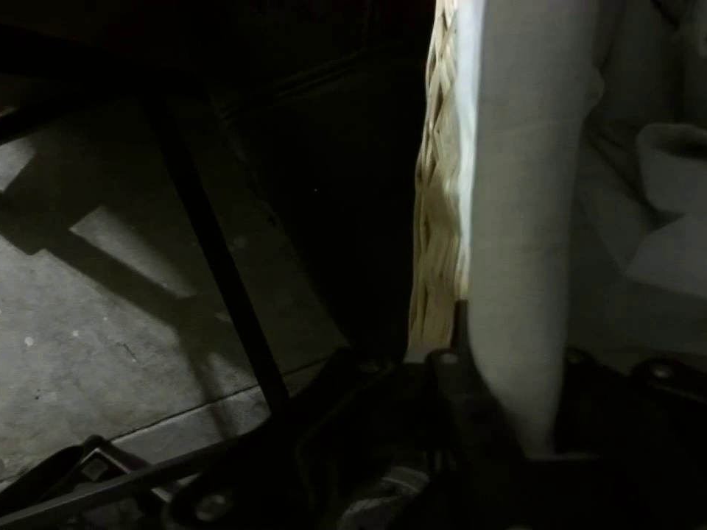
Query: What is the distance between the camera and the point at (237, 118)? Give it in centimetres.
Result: 41.8 cm.
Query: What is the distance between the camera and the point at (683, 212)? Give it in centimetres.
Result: 19.9 cm.
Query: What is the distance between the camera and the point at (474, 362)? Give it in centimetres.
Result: 12.0 cm.
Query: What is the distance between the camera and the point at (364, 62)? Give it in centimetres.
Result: 38.5 cm.
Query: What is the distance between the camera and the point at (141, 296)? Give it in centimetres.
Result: 88.7 cm.
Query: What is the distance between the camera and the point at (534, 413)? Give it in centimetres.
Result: 11.4 cm.
